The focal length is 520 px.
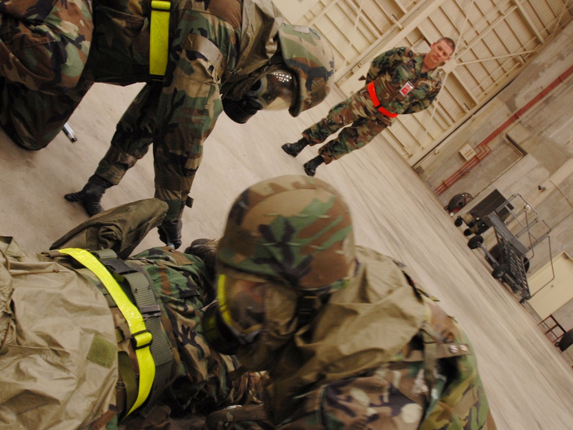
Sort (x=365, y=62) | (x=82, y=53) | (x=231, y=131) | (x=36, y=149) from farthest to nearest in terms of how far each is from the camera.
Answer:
(x=365, y=62) → (x=231, y=131) → (x=36, y=149) → (x=82, y=53)

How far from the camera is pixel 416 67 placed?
5.66 meters

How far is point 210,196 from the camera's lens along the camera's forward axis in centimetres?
316

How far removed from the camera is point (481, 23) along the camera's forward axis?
35.8ft

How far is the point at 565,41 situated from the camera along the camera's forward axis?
11.4m

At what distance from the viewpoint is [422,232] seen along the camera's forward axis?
20.7 ft

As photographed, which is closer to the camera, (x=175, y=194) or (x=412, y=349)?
(x=412, y=349)

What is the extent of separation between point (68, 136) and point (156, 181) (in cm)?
75

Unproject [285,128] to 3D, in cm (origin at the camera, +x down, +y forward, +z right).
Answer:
(-94, 576, -2)

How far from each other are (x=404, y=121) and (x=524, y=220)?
325 centimetres

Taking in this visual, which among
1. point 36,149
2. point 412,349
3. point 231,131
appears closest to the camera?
point 412,349

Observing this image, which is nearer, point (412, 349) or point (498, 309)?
point (412, 349)

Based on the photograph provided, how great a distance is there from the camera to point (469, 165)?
11.8m

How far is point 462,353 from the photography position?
1375 mm

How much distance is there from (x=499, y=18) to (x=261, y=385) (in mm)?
11078

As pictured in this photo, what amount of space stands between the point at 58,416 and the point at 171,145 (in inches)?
46.5

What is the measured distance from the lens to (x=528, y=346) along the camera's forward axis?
19.3ft

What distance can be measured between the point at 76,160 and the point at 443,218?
7113mm

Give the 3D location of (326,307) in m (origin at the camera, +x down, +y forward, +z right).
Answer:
(0.24, 1.31, 0.10)

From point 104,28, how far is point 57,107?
388mm

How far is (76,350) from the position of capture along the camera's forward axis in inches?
49.3

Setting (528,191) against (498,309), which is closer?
(498,309)

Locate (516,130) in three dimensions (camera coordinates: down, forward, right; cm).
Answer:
(-179, 1142, 493)
